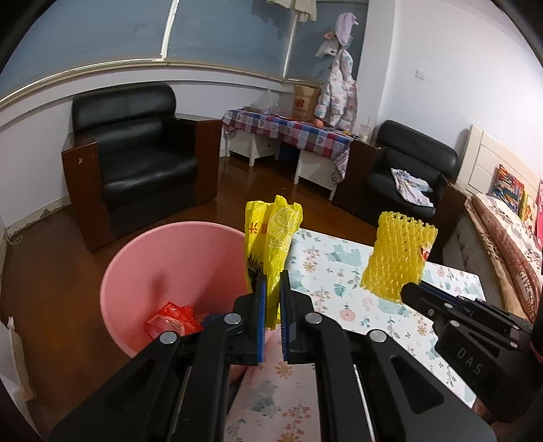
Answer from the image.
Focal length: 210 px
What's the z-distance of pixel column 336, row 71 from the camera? 1.42 meters
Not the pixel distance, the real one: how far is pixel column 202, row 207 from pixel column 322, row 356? 1.34 meters
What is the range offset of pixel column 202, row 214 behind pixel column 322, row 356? 1.19 meters
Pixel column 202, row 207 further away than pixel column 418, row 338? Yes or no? yes
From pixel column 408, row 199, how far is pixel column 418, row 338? 1.19 meters
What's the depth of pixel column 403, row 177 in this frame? 1.27 meters
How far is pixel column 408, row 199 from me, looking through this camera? 1.15 meters
